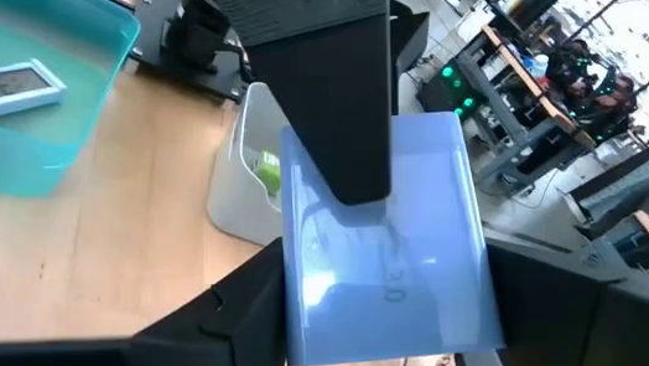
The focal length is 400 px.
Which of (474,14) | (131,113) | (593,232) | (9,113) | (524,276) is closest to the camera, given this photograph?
(524,276)

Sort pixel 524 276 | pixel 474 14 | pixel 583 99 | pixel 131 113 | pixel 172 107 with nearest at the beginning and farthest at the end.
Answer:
pixel 524 276 < pixel 131 113 < pixel 172 107 < pixel 583 99 < pixel 474 14

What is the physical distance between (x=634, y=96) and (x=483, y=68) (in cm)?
124.4

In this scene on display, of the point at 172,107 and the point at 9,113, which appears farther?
the point at 172,107

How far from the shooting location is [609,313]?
55 millimetres

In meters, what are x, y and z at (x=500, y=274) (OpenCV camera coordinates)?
(0.038, 0.020, 0.083)

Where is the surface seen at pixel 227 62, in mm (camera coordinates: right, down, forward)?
(-117, -146, 497)

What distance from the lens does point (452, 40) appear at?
14.312 ft

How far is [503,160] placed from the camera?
10.487 feet

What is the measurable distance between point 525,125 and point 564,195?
2085 mm

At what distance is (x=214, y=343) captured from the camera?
5.7 centimetres

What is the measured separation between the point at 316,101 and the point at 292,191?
0.067 feet

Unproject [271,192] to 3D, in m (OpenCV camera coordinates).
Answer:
(-0.055, 0.011, 0.429)

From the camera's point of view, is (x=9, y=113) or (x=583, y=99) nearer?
(x=9, y=113)

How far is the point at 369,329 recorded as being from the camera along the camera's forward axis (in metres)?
0.079

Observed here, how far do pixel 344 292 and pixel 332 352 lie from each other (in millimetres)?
12

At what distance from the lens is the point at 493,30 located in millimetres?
3610

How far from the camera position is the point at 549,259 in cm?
7.4

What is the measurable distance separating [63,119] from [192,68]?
15.2 centimetres

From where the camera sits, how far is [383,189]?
0.084 metres

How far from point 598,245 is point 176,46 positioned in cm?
303.5

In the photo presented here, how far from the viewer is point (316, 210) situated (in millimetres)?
87

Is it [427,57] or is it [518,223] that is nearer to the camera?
[518,223]
